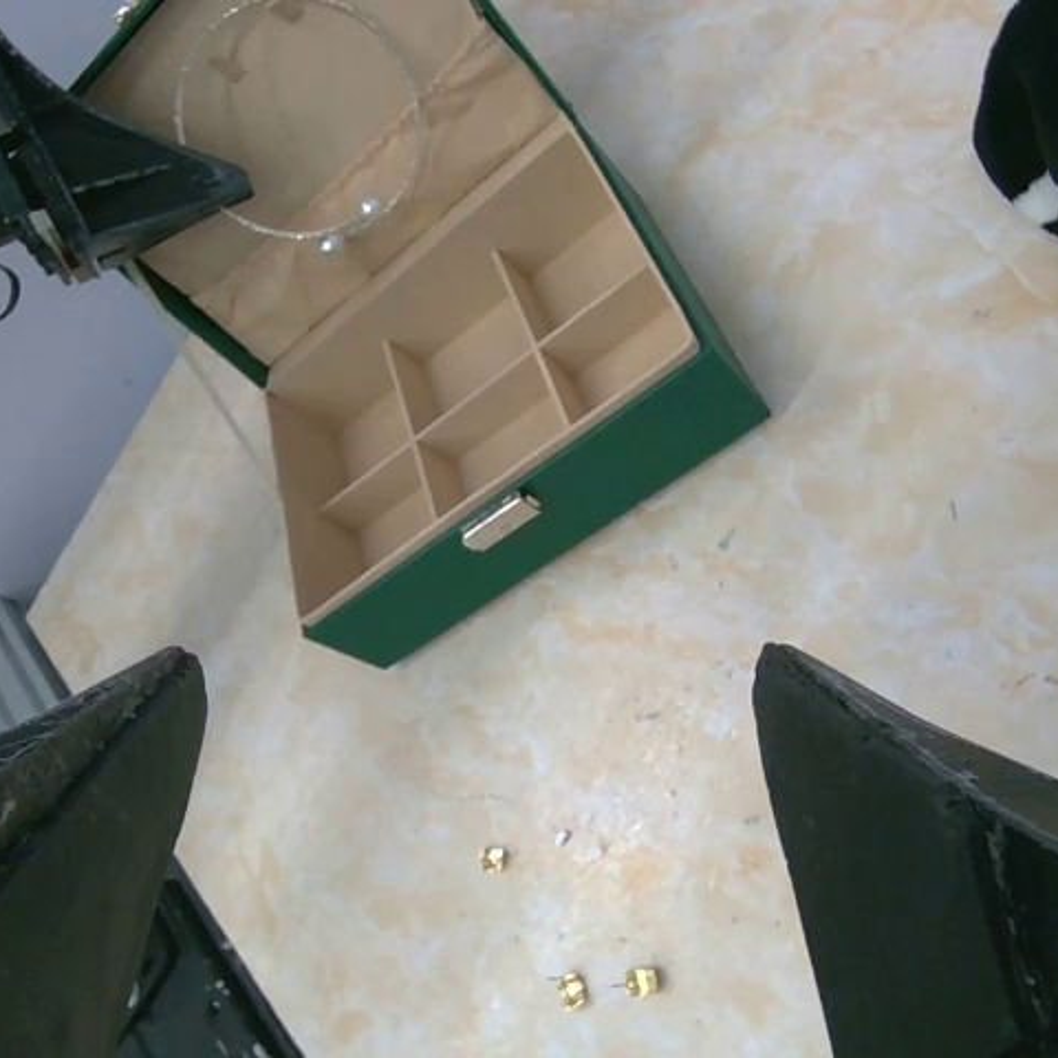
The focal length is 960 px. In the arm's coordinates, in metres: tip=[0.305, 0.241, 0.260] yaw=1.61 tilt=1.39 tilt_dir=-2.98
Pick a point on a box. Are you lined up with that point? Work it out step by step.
Box: pixel (486, 307)
Where the gripper would land if lowered straight down: (890, 864)
Gap right in the picture ≈ -0.157 m
Gap up in the picture ≈ 0.309 m
Picture right, in the arm's axes = (cos(yaw), sin(yaw)) = (cos(1.61), sin(1.61)) = (-0.039, 0.999)
Picture up, in the arm's axes = (-sin(yaw), cos(yaw)) = (-0.999, -0.039)
Move = gap right · picture right + gap up · picture up = -0.157 · (-0.039, 0.999) + 0.309 · (-0.999, -0.039) = (-0.303, -0.169) m
Goal = tip + move = (0.305, 0.241) + (-0.303, -0.169) = (0.002, 0.072) m
Length of the move = √((-0.303)² + (-0.169)²) = 0.347 m
Lined up (within 0.02 m)? 0.347 ≥ 0.02, so no
